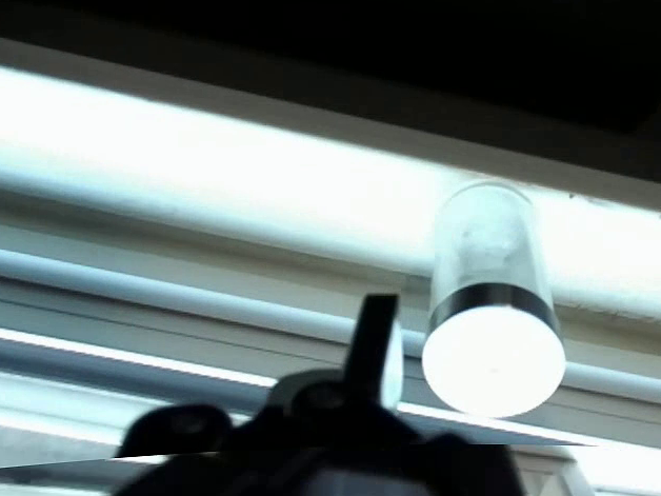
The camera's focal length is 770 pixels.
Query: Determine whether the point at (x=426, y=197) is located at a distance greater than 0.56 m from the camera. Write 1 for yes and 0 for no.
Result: 0
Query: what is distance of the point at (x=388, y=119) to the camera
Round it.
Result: Looks like 46 cm.
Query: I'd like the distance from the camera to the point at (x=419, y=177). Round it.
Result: 30 cm, roughly.
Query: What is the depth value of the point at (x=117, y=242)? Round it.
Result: About 33 cm from the camera.
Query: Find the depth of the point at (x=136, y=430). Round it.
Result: 11 cm or so.
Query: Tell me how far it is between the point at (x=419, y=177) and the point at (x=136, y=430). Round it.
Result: roughly 21 cm
